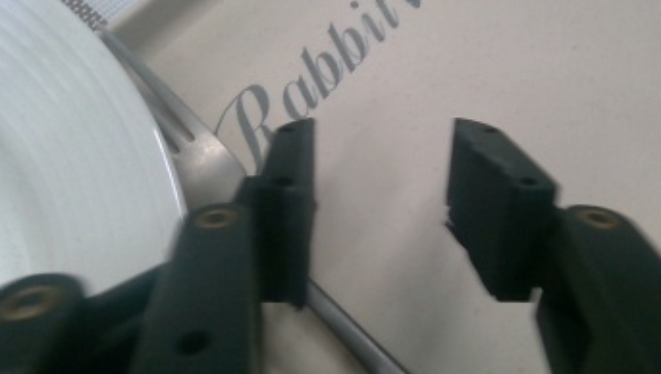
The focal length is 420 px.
Input: How far into the scene is pixel (22, 199), counting from the camera?
Output: Roughly 0.107 meters from the viewpoint.
Input: Need depth of pixel (311, 39) from the camera.
Output: Roughly 0.144 meters.
Input: What depth would a depth sensor at the camera report for pixel (548, 105)?
Output: I'd estimate 0.146 meters.
Input: Give the depth of pixel (236, 120) relative to the camera.
Output: I'd say 0.135 meters.
Input: So how far away from us is pixel (357, 157) in this picture?
Output: Roughly 0.136 meters.
Input: Quick one: depth of pixel (453, 60)?
Output: Estimated at 0.147 meters.
Input: Judging from the image, how far is pixel (453, 60) from pixel (22, 199)?
Output: Roughly 0.135 meters in a straight line.
Input: What distance is there between pixel (548, 105) and pixel (311, 39)?
Output: Close to 0.087 meters.
